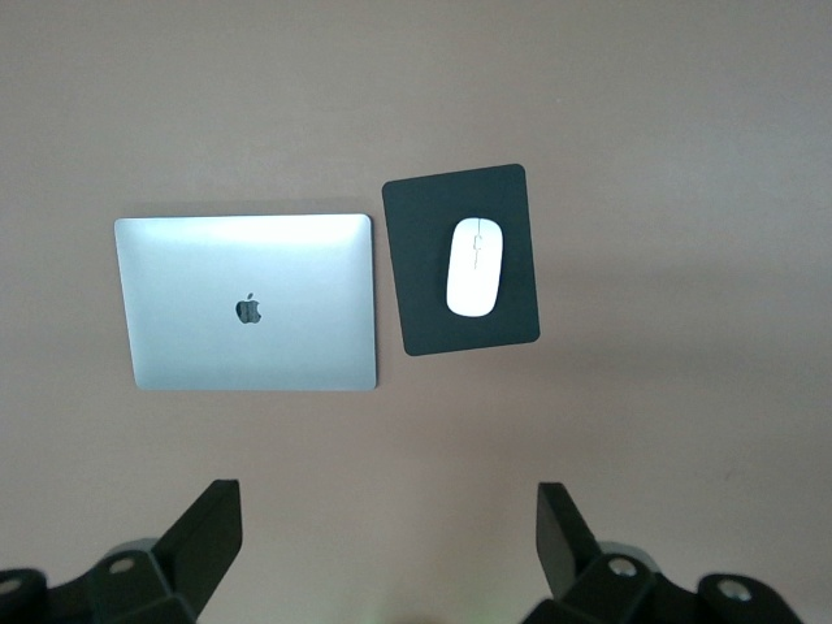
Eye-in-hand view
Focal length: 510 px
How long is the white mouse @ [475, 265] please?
11.1 centimeters
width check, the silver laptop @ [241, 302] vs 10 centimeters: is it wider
yes
